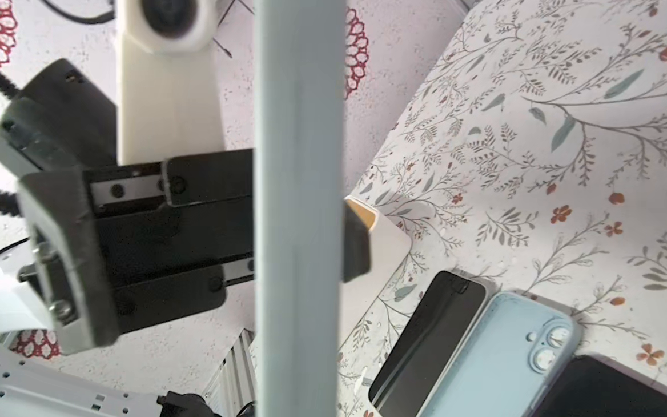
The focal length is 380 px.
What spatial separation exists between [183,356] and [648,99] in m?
0.772

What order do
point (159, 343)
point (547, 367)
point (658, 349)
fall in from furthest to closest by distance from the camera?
point (159, 343)
point (547, 367)
point (658, 349)

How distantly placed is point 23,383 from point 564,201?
1.742 feet

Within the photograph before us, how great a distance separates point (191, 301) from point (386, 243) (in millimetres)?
339

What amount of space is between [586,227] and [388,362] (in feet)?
0.679

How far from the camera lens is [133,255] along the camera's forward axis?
0.141 meters

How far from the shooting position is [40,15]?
56.4 cm

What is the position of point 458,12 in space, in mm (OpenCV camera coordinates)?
(233, -345, 808)

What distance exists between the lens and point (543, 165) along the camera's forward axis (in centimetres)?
39.7

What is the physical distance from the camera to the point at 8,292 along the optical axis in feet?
0.804

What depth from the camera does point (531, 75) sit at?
49.3 centimetres

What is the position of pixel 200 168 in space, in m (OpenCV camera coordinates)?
(-0.056, -0.015, 0.157)

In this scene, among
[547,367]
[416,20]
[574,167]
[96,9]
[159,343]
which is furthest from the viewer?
[416,20]

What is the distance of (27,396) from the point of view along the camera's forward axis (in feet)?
1.080

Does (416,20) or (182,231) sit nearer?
(182,231)

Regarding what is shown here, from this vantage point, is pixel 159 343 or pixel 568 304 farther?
pixel 159 343

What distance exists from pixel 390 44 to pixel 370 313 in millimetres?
510

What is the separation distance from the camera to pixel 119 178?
14.1 cm

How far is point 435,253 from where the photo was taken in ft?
1.464

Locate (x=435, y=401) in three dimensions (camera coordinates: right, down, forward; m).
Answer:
(0.087, 0.158, 0.329)

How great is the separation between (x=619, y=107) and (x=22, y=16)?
29.86 inches

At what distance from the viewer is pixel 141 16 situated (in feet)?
0.462

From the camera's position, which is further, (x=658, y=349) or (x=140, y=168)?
(x=658, y=349)
